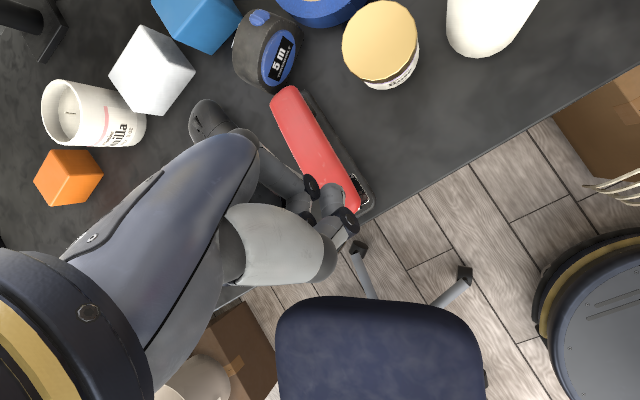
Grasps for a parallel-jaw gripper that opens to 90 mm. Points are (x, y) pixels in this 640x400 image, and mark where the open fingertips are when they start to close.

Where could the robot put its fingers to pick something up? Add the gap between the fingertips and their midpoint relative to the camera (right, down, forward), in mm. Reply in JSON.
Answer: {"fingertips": [[72, 146], [74, 205]], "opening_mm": 90, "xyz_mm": [-369, -35, 459]}

